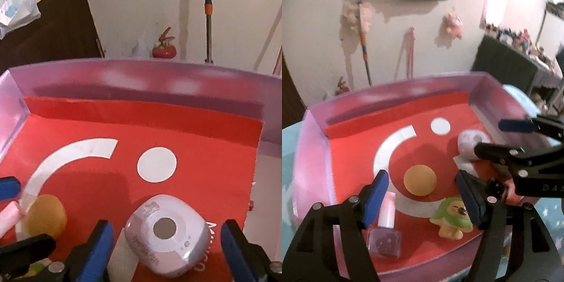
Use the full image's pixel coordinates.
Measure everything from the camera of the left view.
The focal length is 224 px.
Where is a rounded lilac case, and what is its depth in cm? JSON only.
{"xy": [167, 241], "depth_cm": 12.2}
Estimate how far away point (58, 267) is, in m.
0.073
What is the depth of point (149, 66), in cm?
15.4
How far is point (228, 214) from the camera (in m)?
0.149
